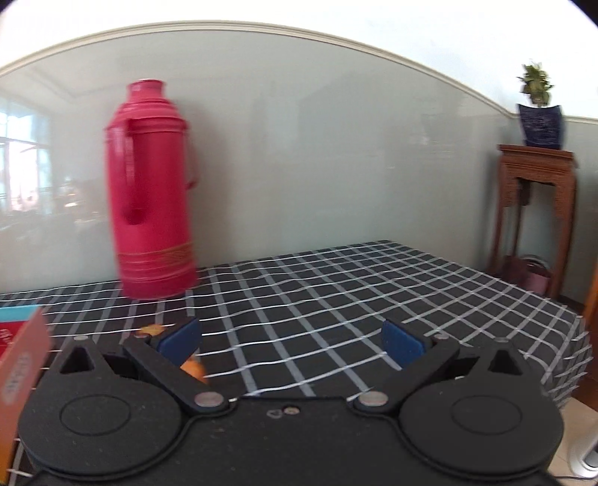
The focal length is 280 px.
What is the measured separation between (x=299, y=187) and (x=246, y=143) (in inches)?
5.92

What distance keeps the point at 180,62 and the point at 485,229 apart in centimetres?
117.1

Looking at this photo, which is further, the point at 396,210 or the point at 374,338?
the point at 396,210

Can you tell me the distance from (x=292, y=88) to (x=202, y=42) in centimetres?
22.8

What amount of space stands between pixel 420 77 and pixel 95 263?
3.230 feet

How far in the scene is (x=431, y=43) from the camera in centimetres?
64.9

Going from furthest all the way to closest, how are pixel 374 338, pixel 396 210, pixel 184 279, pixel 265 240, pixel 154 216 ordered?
pixel 396 210, pixel 265 240, pixel 184 279, pixel 154 216, pixel 374 338

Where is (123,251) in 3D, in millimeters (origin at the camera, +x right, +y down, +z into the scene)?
(-262, -4, 376)

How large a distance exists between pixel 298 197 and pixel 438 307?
1.229ft

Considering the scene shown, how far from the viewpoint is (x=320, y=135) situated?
0.586 meters

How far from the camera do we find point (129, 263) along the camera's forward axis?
37.8 cm

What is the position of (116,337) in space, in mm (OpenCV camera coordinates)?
(-220, 104, 286)

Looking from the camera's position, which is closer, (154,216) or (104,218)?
(154,216)

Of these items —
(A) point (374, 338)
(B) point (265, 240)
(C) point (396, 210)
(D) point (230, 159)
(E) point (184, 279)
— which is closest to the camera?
(A) point (374, 338)

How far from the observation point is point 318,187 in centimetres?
61.3

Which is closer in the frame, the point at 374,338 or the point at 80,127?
the point at 374,338

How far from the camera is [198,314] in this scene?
0.354 m

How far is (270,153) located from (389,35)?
1.792 feet

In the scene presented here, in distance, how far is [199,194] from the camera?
0.520m

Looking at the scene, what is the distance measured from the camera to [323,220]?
63.6 centimetres

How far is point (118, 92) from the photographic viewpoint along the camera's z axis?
40.3cm

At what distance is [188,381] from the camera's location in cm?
6.2

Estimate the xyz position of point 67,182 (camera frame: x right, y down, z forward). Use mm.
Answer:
(-448, -142, 406)
